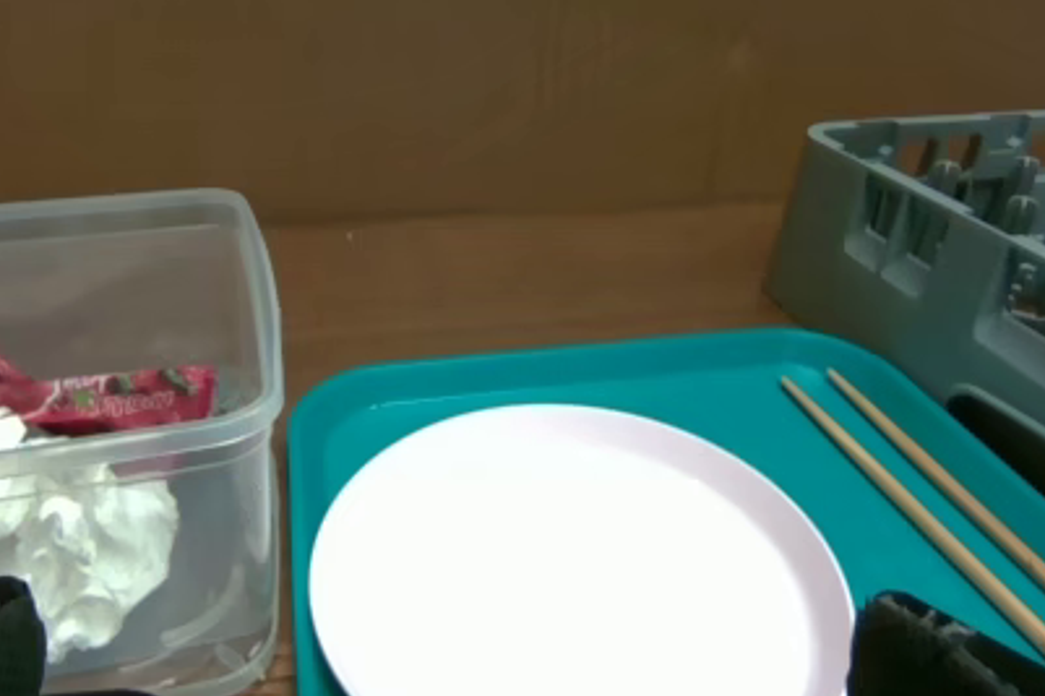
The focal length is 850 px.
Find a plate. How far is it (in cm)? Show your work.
Position in the image: (585, 606)
Edges: (308, 598), (850, 598)
Span in the image = 850 - 308 = 542 px
Actual span ≈ 18.3 cm
Distance = focal length × actual span / span in the image = 850 × 18.3 / 542 = 28.7 cm
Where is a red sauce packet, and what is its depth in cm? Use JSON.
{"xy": [74, 405], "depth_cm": 34.2}
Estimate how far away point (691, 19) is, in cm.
58.5
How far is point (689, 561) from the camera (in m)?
0.318
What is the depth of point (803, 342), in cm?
44.7
